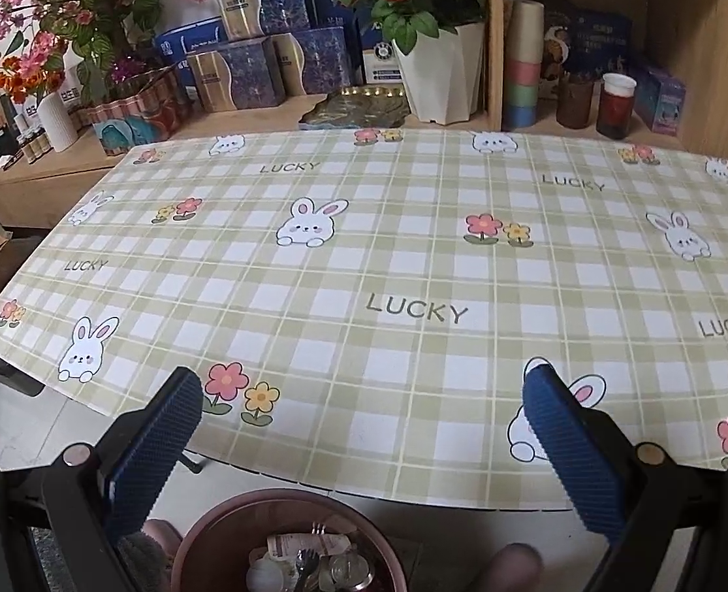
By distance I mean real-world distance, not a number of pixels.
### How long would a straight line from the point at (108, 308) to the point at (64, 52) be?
1.001 m.

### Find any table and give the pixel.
(396, 259)

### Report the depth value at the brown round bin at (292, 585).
0.424 m.

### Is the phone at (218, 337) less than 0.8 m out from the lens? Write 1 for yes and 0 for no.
I can't find the phone in this picture.

